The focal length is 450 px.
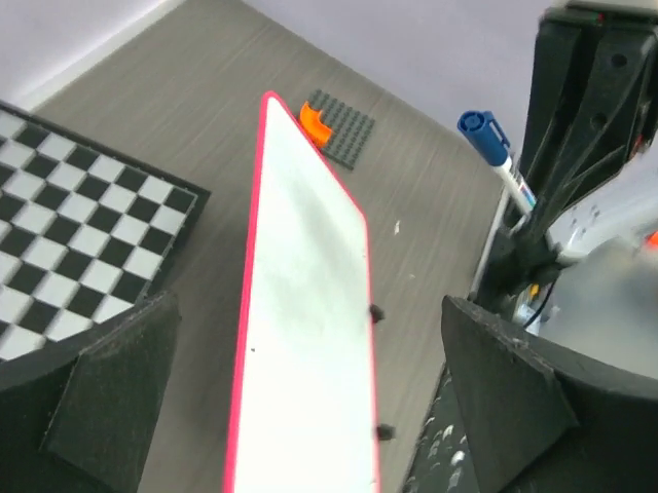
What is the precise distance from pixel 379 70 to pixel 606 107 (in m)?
0.705

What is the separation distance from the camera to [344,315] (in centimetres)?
53.6

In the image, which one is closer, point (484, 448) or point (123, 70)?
point (484, 448)

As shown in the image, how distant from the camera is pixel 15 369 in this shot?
80 millimetres

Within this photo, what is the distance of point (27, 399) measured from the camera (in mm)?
69

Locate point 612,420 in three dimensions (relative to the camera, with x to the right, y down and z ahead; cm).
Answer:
(4.1, 2.5, 6.4)

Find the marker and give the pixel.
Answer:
(496, 154)

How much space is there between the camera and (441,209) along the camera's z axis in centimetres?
79.6

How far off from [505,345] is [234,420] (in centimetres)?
25.3

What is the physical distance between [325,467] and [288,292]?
168mm

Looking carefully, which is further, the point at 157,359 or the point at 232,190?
the point at 232,190

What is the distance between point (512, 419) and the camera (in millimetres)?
96

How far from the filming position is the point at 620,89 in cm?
24.1

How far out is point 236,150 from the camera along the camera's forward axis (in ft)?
2.329

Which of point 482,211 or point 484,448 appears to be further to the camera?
point 482,211

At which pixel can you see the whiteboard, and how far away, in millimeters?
(307,308), 444 millimeters

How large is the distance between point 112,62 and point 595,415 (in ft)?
2.701

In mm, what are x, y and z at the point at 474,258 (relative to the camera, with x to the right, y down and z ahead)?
(249, 20, 769)

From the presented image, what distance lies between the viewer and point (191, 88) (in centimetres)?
73.9
